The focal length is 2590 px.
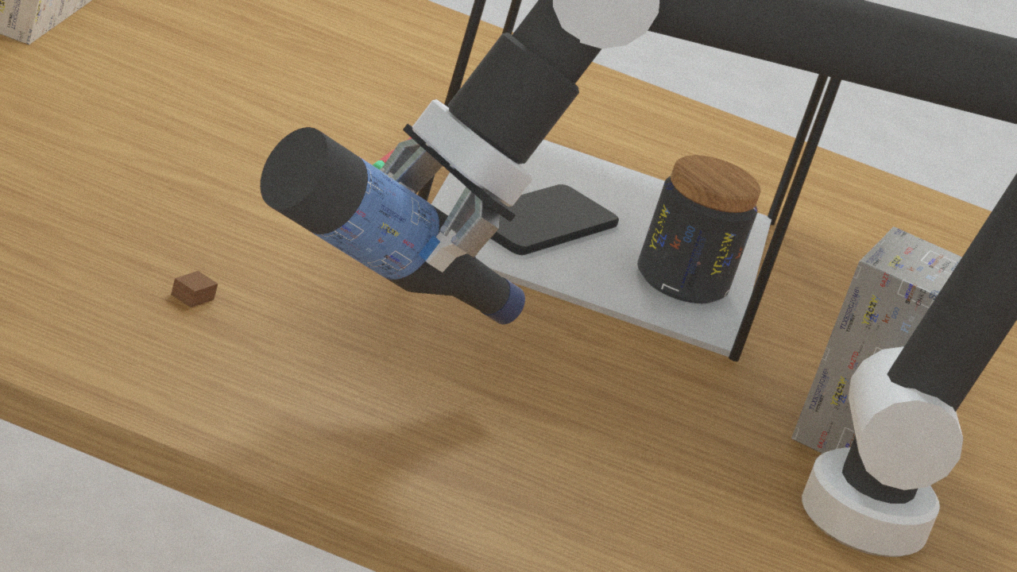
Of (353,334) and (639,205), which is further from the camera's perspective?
(639,205)

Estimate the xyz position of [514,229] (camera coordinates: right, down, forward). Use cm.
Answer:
(0.5, -4.6, 211.5)

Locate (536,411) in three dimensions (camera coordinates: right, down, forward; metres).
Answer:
(0.021, 0.091, 1.890)

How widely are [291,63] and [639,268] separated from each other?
0.409 m

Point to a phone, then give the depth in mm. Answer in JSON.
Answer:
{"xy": [551, 220], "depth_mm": 2151}

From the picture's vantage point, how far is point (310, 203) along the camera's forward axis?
5.551 ft

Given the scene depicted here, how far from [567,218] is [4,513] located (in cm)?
92.1

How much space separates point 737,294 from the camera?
7.036 feet

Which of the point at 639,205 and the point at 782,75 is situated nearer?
the point at 639,205

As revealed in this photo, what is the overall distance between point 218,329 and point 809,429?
45.1cm

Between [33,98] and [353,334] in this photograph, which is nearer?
[353,334]

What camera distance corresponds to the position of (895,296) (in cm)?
188.8

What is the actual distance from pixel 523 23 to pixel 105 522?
1247 millimetres

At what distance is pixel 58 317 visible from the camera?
1818 mm

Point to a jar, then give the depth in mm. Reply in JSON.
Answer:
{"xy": [699, 229], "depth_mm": 2069}

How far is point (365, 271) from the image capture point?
2008 millimetres

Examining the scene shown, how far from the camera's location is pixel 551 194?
7.207ft

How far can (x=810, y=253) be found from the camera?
2271 mm

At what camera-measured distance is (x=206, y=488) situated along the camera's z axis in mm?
1713
